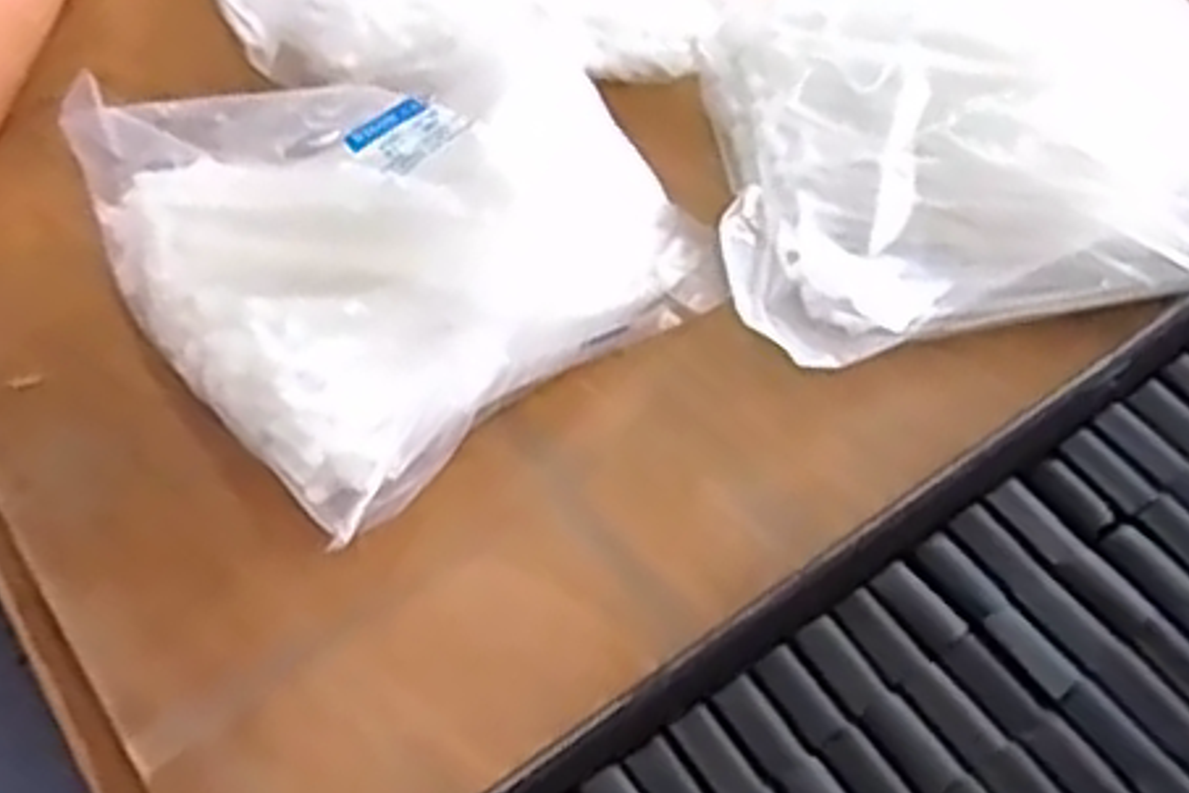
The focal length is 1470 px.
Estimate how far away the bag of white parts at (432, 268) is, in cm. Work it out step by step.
Endpoints: (83, 75), (378, 524)
True span ≈ 19.7 cm
Apparent span = √((378 - 83)² + (524 - 75)²) = 537 px
Depth = focal length × true span / apparent span = 1470 × 19.7 / 537 = 53.9 cm
